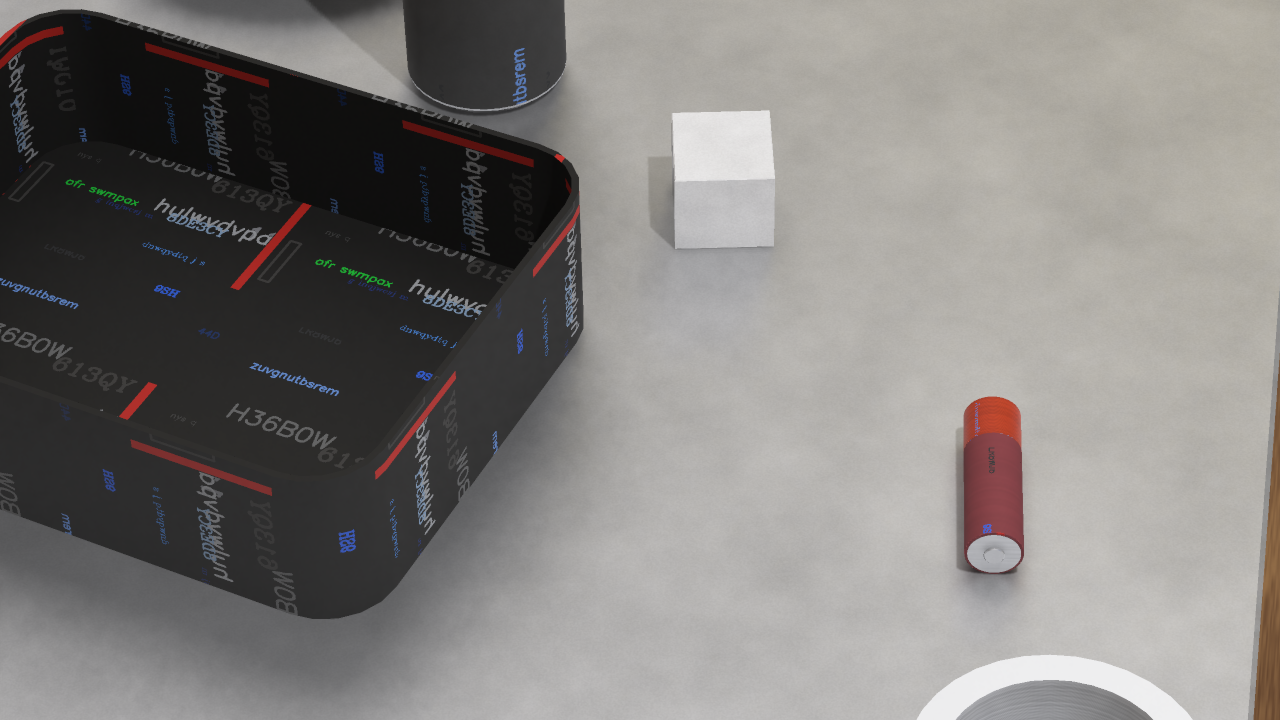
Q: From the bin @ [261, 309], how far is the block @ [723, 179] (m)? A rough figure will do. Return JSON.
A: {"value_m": 0.2}
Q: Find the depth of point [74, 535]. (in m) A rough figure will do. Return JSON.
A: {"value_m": 1.2}
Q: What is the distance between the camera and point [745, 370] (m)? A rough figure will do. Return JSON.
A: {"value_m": 1.3}
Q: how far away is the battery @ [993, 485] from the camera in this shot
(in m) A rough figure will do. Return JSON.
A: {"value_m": 1.2}
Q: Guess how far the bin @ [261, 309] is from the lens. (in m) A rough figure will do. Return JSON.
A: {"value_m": 1.3}
